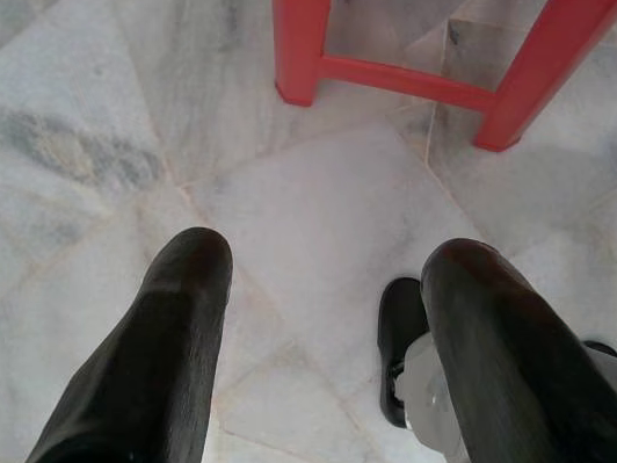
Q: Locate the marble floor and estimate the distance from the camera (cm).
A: (303, 197), 66.5 cm
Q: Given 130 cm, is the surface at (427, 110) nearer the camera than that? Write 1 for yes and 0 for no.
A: 1
